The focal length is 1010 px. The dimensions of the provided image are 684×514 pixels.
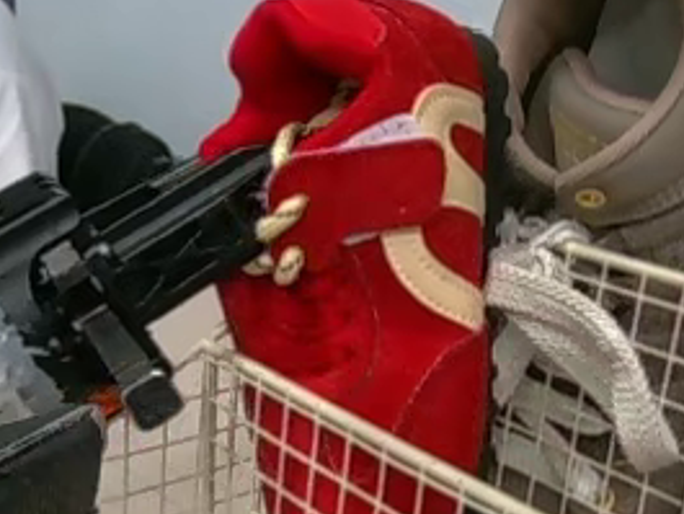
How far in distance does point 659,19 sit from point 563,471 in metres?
0.127

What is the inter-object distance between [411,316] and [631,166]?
0.069 meters

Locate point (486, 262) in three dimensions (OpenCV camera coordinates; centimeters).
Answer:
(3.8, 0.2, 26.5)

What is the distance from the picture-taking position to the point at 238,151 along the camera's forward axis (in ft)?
0.877

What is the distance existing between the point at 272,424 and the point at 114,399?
0.138 ft

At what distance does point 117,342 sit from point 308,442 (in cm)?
5.7

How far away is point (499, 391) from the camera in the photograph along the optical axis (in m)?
0.264

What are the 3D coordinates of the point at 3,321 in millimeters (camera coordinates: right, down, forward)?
(-76, 15, 230)

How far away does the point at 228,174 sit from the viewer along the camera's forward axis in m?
0.261

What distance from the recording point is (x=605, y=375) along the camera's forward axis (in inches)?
9.47

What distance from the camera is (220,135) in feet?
0.904

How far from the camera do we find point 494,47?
275 mm

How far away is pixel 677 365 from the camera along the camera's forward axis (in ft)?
0.867

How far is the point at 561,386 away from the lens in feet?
0.850

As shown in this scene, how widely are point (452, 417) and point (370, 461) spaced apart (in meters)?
0.023

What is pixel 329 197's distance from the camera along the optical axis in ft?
0.807

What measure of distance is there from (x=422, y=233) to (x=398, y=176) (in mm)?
15

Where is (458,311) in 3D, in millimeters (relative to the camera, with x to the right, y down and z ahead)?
(29, 14, 252)
